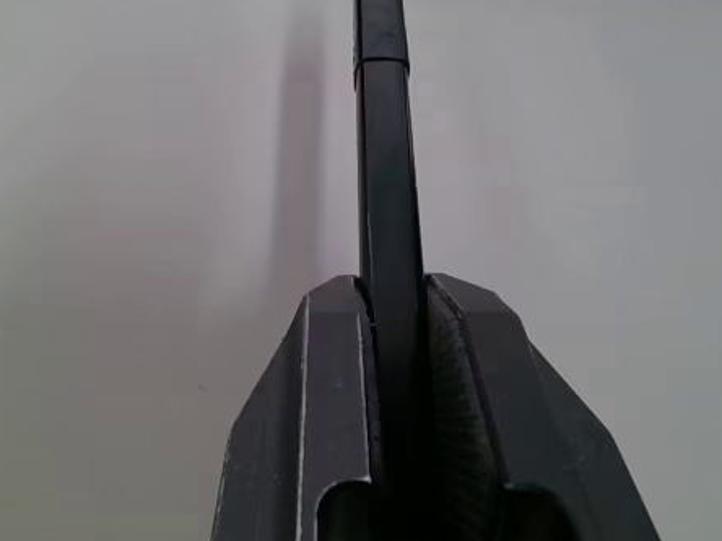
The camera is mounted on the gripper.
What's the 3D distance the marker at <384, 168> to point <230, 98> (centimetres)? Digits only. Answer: 8.9
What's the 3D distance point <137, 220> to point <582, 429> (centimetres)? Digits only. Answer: 11.3
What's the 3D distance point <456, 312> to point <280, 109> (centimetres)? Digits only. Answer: 11.4
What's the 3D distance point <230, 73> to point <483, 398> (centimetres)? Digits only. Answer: 13.9
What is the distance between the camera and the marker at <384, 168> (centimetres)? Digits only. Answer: 9.8
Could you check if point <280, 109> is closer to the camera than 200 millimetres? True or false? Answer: true
